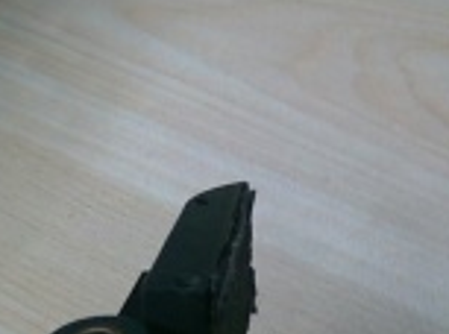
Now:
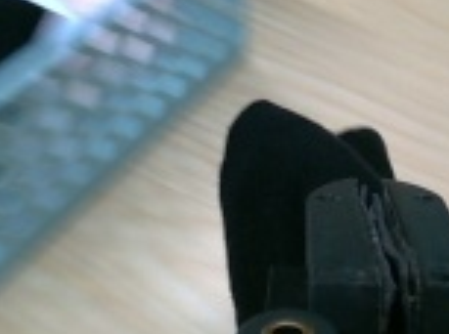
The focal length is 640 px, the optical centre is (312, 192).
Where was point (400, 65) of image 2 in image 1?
out of view
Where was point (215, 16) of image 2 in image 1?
out of view
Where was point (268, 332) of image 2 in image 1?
on the gripper
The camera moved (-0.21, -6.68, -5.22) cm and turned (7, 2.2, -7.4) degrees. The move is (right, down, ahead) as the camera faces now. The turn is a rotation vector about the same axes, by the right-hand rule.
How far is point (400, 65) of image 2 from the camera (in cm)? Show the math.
Match in image 1: out of view, so can't triangulate
Depth ≈ 32.9 cm
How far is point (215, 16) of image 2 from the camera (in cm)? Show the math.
Match in image 1: out of view, so can't triangulate
Depth ≈ 28.3 cm
